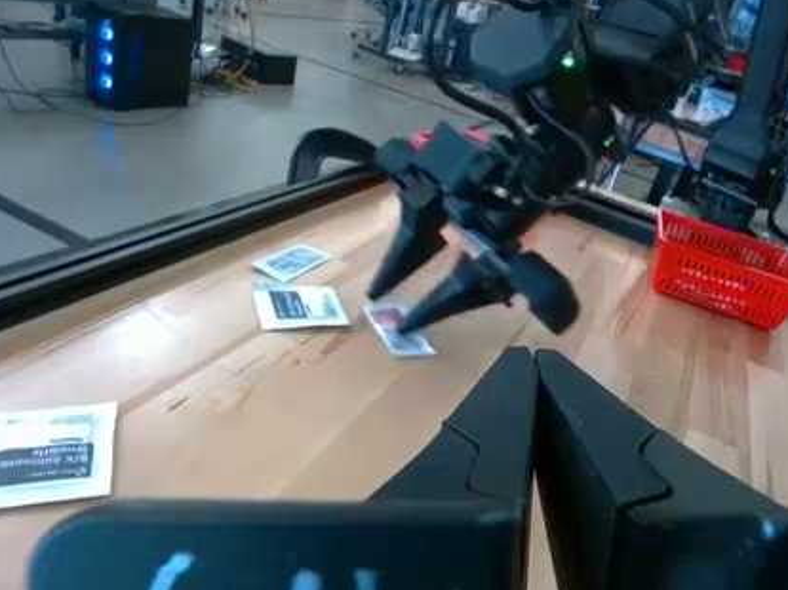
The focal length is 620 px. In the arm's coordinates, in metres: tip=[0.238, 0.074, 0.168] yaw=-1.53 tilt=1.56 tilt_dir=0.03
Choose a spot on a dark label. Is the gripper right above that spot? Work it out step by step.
Dark label: pixel (58, 461)
Spot straight below the gripper: below the image
Error right in the image: about -0.157 m
Error up in the image: about 0.119 m
Image right, in the arm's axes = (cos(yaw), sin(yaw)) = (cos(-1.53), sin(-1.53)) = (0.041, -0.999)
Image up, in the arm's axes = (-sin(yaw), cos(yaw)) = (0.999, 0.041)
Move = error right * image right + error up * image up = -0.157 * (0.041, -0.999) + 0.119 * (0.999, 0.041) = (0.112, 0.162) m
Goal = tip + move = (0.238, 0.074) + (0.112, 0.162) = (0.350, 0.236) m
Length of the move = sqrt(0.112^2 + 0.162^2) = 0.197 m
Lined up (within 0.02 m)? 0.197 >= 0.02, so no
